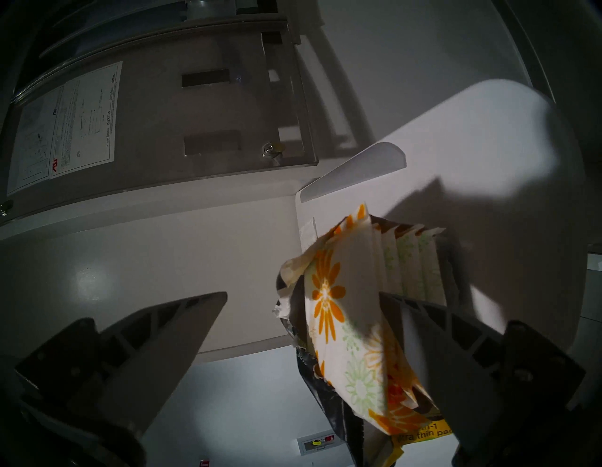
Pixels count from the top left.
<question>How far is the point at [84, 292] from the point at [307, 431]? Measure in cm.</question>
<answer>290.3 centimetres</answer>
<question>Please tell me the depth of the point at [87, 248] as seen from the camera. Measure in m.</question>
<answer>0.598 metres</answer>
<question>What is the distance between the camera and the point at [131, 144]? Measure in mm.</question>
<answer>317 millimetres</answer>
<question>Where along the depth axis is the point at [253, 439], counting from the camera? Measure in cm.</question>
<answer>229.1 centimetres</answer>
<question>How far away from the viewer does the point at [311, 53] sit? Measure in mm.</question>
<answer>430 millimetres</answer>
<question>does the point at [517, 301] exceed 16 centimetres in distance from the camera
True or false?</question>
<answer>False</answer>
